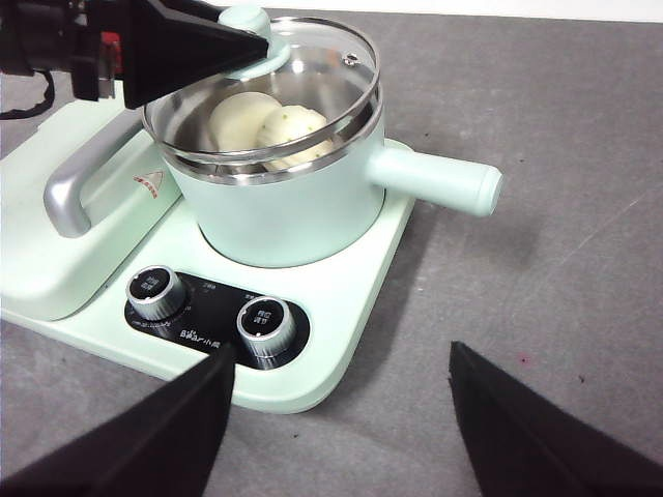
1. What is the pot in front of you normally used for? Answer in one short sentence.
It is normally used for cooking or heating food.
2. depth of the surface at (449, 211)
The depth is 0.429 m.
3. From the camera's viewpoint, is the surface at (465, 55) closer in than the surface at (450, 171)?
No.
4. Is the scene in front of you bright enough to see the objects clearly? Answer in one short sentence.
Yes, the scene is well lit and the objects are easy to see.
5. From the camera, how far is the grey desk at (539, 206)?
I'd estimate 0.420 m.
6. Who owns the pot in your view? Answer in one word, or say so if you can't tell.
Unknown
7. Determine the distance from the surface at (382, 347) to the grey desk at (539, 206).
Straight line: 0.198 m.
